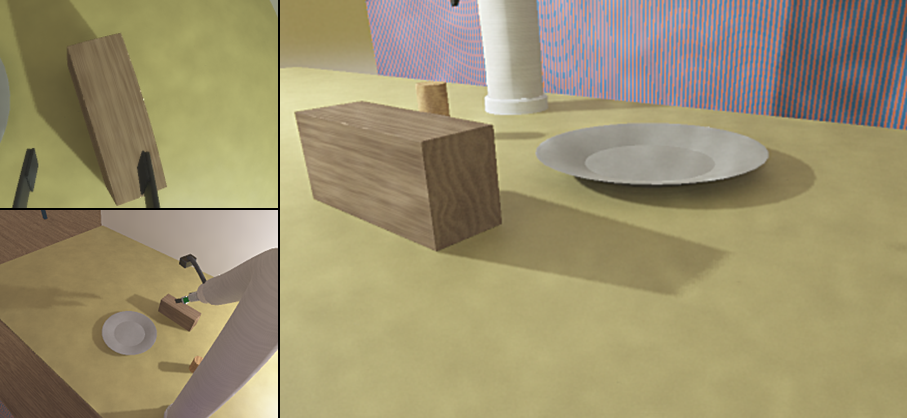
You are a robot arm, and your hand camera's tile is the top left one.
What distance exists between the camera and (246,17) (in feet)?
1.227

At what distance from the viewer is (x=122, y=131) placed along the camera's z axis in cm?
21.3

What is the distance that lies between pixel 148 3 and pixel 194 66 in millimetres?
112

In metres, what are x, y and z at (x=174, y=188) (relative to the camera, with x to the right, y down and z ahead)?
(0.053, 0.117, 0.303)

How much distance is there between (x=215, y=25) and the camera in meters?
0.347

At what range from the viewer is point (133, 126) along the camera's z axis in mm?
216

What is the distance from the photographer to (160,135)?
0.301 m

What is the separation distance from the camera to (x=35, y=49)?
0.851ft

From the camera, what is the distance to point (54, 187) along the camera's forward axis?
254 millimetres

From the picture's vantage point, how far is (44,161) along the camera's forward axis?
25.2cm

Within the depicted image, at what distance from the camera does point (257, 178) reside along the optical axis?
35.5 cm

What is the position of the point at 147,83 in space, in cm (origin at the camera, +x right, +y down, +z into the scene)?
(1.2, -2.7, 30.1)

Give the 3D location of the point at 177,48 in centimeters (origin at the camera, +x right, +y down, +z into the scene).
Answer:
(5.6, -8.0, 31.9)
